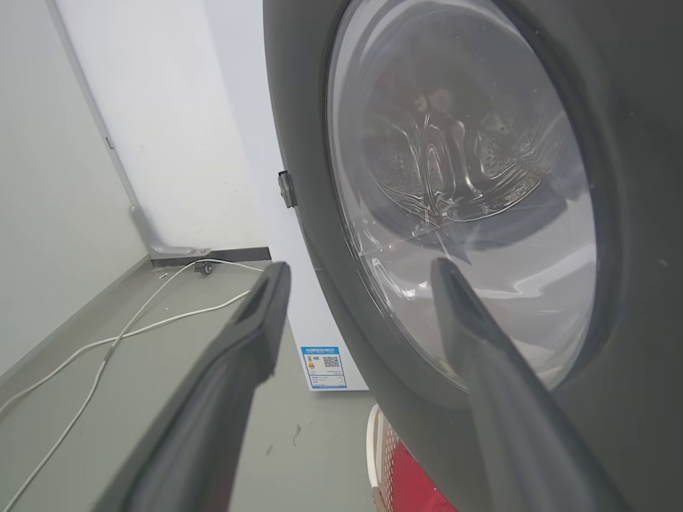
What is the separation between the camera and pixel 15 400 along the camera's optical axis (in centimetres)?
89.0

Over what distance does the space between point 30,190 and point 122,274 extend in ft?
1.186

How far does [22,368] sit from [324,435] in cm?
87.1

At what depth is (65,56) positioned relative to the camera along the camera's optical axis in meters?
0.999

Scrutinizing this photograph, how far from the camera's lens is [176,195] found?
1.208 m

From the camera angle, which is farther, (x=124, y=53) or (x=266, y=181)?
(x=124, y=53)

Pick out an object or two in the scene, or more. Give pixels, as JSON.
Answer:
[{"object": "door", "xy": [676, 213]}]

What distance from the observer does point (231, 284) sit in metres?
1.183

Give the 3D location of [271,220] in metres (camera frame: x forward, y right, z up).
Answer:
(0.521, -0.100, 0.051)

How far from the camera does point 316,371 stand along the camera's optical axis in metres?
0.677

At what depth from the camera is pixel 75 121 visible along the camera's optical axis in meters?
1.037

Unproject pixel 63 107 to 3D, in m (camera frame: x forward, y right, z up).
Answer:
(1.002, -0.759, 0.406)

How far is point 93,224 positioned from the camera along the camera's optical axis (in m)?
1.098

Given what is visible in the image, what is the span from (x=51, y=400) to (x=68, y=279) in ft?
1.039

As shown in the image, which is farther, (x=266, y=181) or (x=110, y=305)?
(x=110, y=305)

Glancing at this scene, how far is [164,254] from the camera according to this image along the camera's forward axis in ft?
4.245

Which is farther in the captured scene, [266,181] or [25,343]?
[25,343]

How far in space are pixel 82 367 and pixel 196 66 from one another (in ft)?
2.770
